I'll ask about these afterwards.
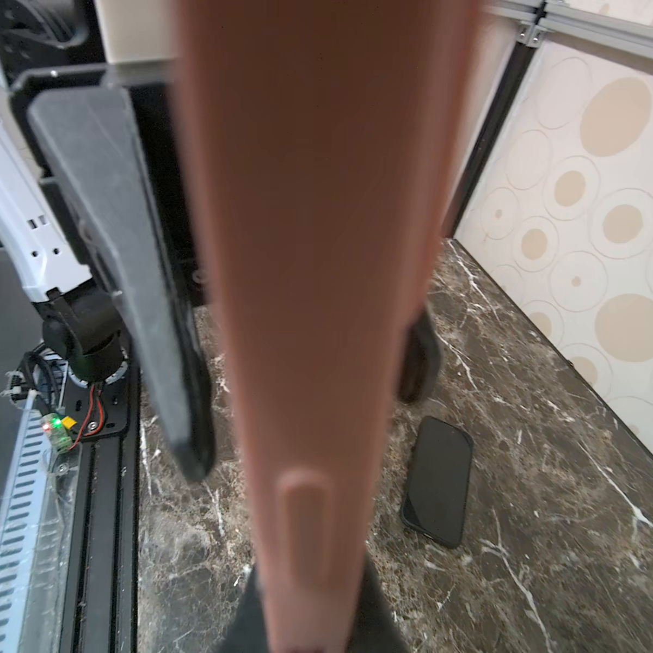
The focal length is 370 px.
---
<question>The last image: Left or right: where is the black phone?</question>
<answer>Right.</answer>
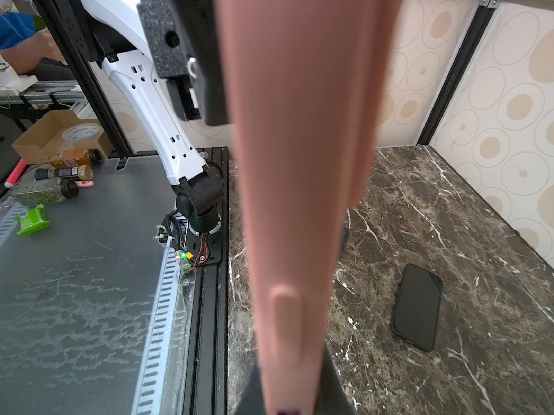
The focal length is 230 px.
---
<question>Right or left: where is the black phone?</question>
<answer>Right.</answer>
